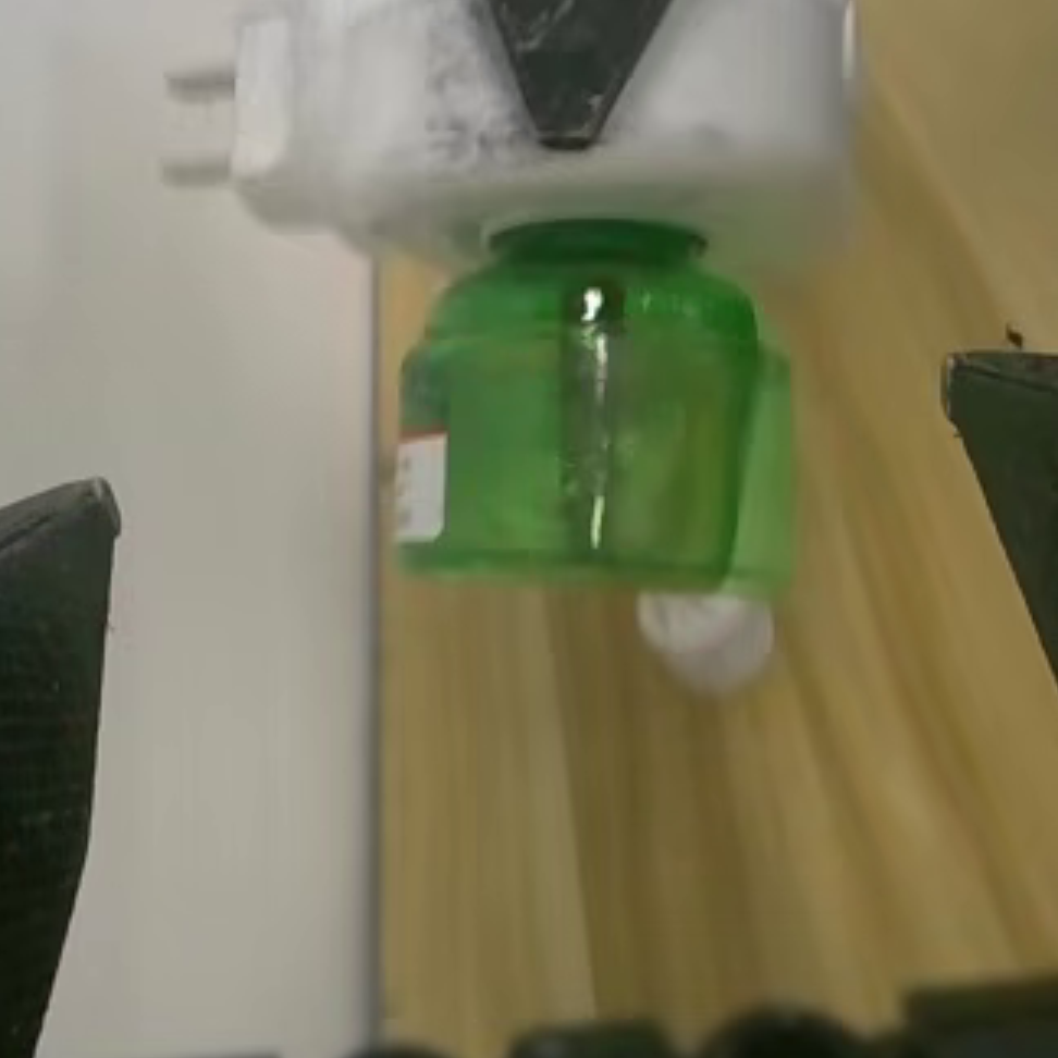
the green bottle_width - 33 mm
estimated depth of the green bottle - 109 mm
